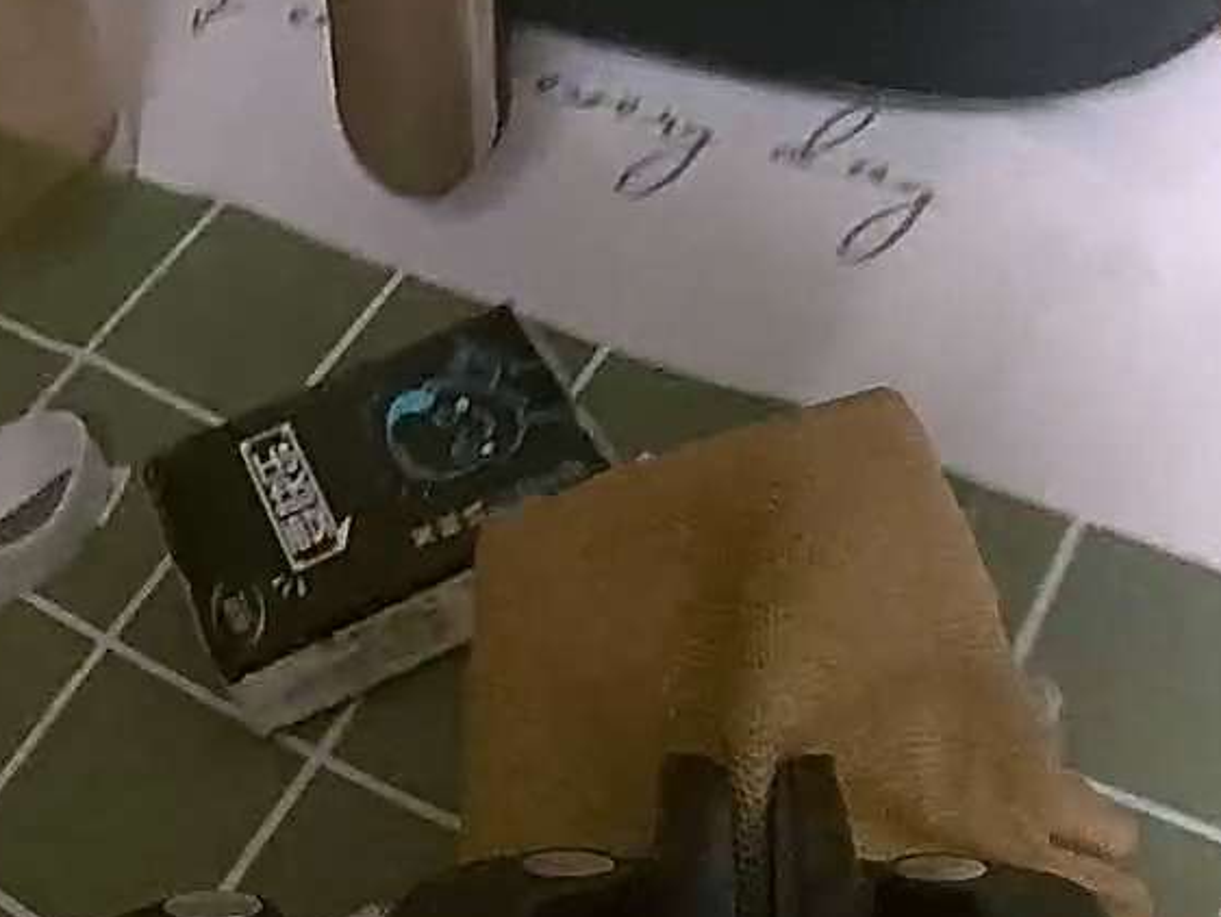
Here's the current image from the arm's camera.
Which way should the small black box near (326, 520) slide to get closer to the centre of the photo, right or left?
=> right
Scanning the photo from its left edge to its right, does the centre come before or after the small black box near (326, 520)?
=> after
